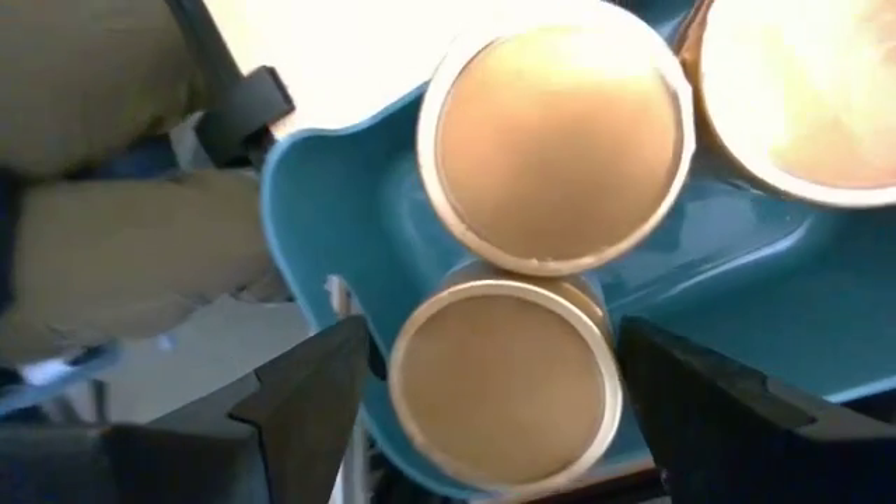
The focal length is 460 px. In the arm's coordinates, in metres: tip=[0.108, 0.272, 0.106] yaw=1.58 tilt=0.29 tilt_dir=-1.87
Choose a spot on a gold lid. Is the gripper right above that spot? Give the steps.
Gold lid: at (798, 62)
Where the gripper would land: (495, 331)
Gap right in the image ≈ 0.056 m
Gap up in the image ≈ 0.059 m
Image right, in the arm's axes = (cos(yaw), sin(yaw)) = (cos(1.58), sin(1.58)) = (-0.009, 1.000)
Image up, in the arm's axes = (-sin(yaw), cos(yaw)) = (-1.000, -0.009)
Move = gap right × image right + gap up × image up = 0.056 × (-0.009, 1.000) + 0.059 × (-1.000, -0.009) = (-0.060, 0.055) m
Target = tip + move = (0.108, 0.272) + (-0.060, 0.055) = (0.048, 0.327) m
Distance to move = √((-0.060)² + 0.055²) = 0.081 m
Lined up (within 0.02 m)? 0.081 ≥ 0.02, so no
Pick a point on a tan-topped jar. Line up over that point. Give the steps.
Tan-topped jar: at (555, 130)
Where the gripper would land: (495, 331)
Gap right in the image ≈ 0.011 m
Gap up in the image ≈ 0.047 m
Image right, in the arm's axes = (cos(yaw), sin(yaw)) = (cos(1.58), sin(1.58)) = (-0.009, 1.000)
Image up, in the arm's axes = (-sin(yaw), cos(yaw)) = (-1.000, -0.009)
Move = gap right × image right + gap up × image up = 0.011 × (-0.009, 1.000) + 0.047 × (-1.000, -0.009) = (-0.047, 0.011) m
Target = tip + move = (0.108, 0.272) + (-0.047, 0.011) = (0.061, 0.283) m
Distance to move = √((-0.047)² + 0.011²) = 0.048 m
Lined up already (within 0.02 m)? 0.048 ≥ 0.02, so no
